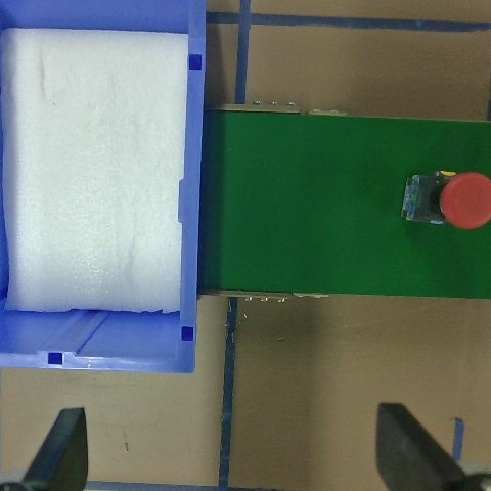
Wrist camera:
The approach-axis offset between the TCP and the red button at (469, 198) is 17.4 cm.
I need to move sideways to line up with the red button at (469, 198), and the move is 17.6 cm to the right.
